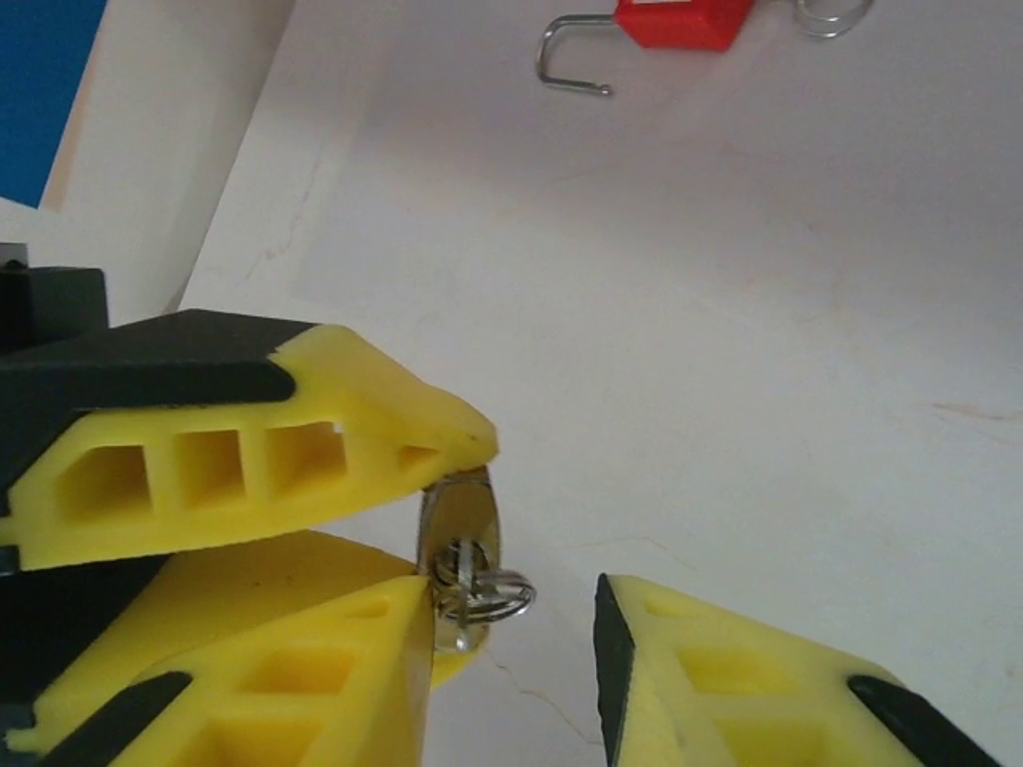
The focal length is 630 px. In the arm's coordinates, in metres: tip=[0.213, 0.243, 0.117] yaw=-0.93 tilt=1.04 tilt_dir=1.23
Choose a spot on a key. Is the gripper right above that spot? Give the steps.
Key: pixel (459, 544)
Where the gripper would land: (545, 607)
Offset right in the picture ~ -0.006 m
Offset up in the picture ~ 0.010 m
Picture right, in the arm's axes = (cos(yaw), sin(yaw)) = (cos(-0.93), sin(-0.93)) = (0.598, -0.802)
Picture up, in the arm's axes = (-sin(yaw), cos(yaw)) = (0.802, 0.598)
Move = offset right * picture right + offset up * picture up = -0.006 * (0.598, -0.802) + 0.010 * (0.802, 0.598) = (0.004, 0.011) m
Target = tip + move = (0.213, 0.243) + (0.004, 0.011) = (0.217, 0.254) m
Length of the move = sqrt(0.004**2 + 0.011**2) = 0.012 m
Lined up (within 0.02 m)? 0.012 < 0.02, so yes
